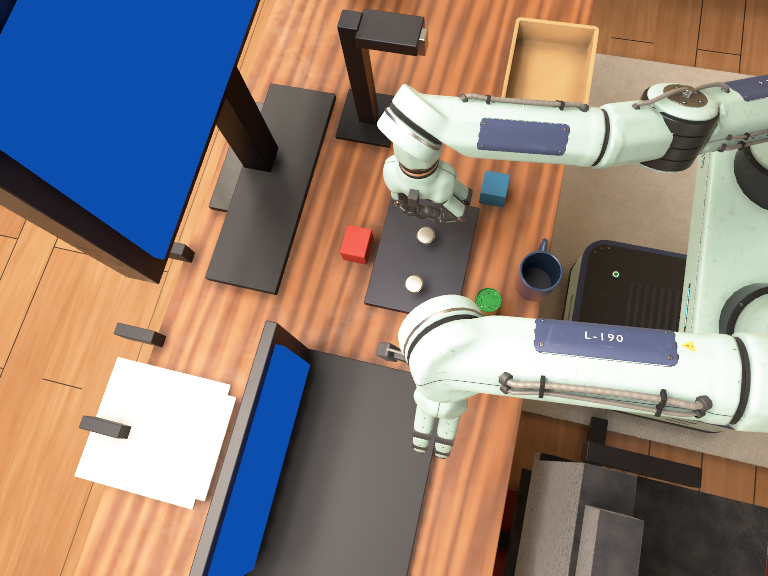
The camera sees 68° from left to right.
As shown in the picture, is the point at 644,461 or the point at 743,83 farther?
the point at 644,461

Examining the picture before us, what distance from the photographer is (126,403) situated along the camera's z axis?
1098 mm

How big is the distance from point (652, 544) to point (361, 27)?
1214 millimetres

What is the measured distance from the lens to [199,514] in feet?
3.404

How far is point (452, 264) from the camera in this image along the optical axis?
3.649 ft

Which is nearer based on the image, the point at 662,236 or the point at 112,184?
the point at 112,184

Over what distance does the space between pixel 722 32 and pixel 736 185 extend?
4.989 feet

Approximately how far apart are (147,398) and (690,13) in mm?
2398

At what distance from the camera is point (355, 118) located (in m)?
1.221

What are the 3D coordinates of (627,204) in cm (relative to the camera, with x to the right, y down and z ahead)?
(86.4, -29.6, 203.2)

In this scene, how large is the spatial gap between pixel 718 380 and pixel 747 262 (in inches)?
28.43

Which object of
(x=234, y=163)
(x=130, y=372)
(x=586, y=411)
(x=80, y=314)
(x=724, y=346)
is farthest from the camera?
(x=80, y=314)

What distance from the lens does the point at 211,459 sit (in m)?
1.049

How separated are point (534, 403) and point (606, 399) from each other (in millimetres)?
1445

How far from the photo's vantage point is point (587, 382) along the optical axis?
1.575 feet

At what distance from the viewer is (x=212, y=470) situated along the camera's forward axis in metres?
1.044

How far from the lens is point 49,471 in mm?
1966

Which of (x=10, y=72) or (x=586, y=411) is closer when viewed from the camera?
(x=10, y=72)

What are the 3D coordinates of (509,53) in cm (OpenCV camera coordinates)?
(27.4, -51.2, 125.1)

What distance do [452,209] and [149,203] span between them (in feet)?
1.470

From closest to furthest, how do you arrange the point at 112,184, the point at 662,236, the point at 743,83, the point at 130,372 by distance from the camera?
the point at 112,184 → the point at 743,83 → the point at 130,372 → the point at 662,236

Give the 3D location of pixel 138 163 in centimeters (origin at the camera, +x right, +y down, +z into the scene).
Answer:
(-31.1, -15.8, 72.5)

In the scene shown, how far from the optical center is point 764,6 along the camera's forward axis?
7.321 feet
